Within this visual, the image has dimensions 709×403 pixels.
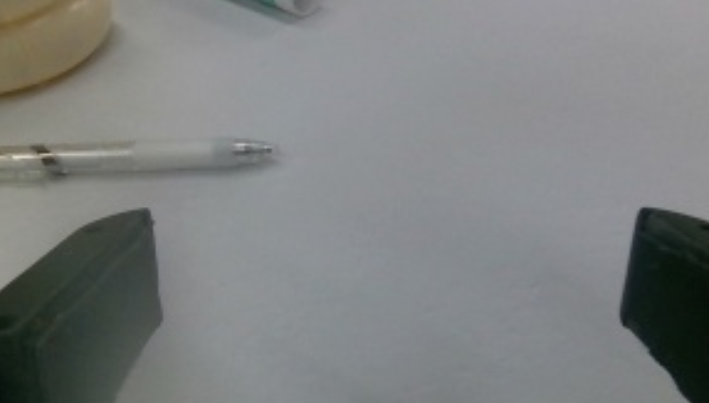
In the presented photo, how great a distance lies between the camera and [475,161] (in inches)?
7.83

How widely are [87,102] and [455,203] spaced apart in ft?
0.569

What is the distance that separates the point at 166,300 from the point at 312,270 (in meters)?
0.045

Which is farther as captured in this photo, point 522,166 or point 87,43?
point 87,43

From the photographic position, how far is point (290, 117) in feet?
0.735

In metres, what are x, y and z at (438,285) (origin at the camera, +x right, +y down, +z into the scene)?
(0.025, 0.025, 0.161)

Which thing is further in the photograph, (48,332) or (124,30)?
(124,30)

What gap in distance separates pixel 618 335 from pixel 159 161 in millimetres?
164

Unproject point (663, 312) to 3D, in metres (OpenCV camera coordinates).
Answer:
(0.047, 0.017, 0.083)

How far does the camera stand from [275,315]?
15.6 centimetres

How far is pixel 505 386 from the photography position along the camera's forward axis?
13.8 centimetres

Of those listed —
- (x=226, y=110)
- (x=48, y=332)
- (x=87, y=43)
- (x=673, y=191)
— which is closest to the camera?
(x=48, y=332)

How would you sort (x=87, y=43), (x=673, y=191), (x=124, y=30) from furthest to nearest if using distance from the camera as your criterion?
(x=124, y=30), (x=87, y=43), (x=673, y=191)

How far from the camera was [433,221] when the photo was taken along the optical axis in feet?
0.587

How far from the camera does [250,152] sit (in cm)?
20.0

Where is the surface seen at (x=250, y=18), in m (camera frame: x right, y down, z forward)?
(-0.057, -0.100, 0.290)

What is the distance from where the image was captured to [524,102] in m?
0.223

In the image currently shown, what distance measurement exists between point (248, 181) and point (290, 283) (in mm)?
50

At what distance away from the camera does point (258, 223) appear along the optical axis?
182mm

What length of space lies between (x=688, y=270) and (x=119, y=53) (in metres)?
0.272

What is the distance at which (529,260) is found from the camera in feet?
0.543

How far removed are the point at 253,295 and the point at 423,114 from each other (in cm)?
10.5

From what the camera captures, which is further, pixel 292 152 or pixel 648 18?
pixel 648 18
